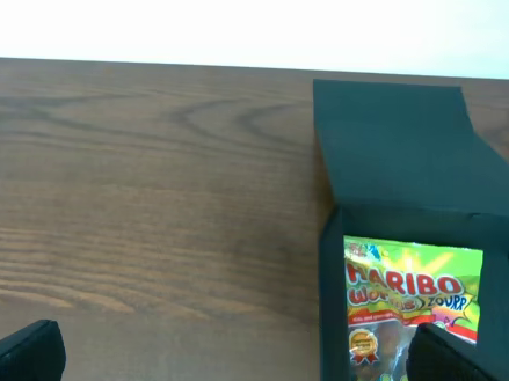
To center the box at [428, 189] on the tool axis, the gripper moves 18.1cm right and 6.4cm down.
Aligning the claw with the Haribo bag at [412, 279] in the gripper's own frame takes 16.9cm right and 14.4cm down.
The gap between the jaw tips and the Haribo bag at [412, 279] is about 31.2cm.
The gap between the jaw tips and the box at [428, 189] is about 31.5cm.
